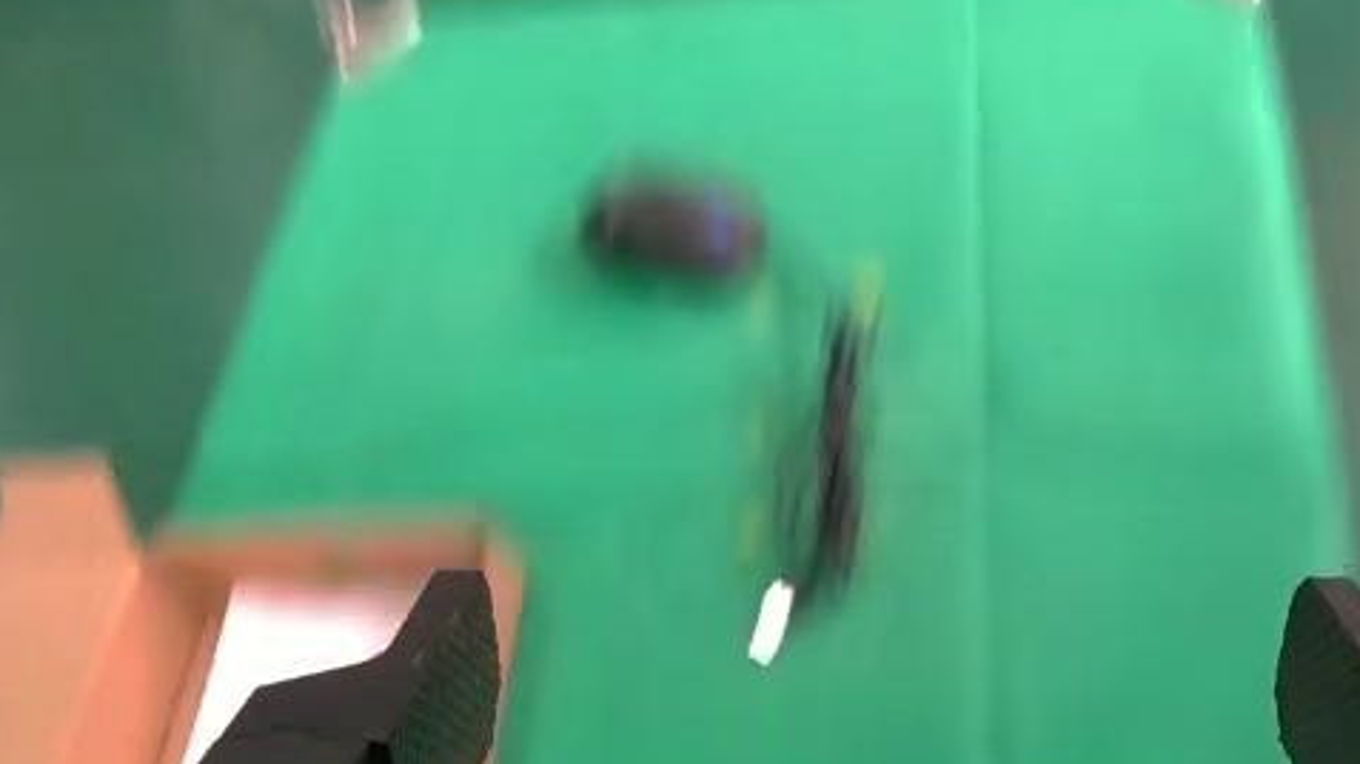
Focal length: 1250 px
the mouse at (671,223) width estimate = 4.9 centimetres
max dimension of the mouse at (671,223) = 9.5 centimetres
the mouse at (671,223) depth value = 63.9 centimetres
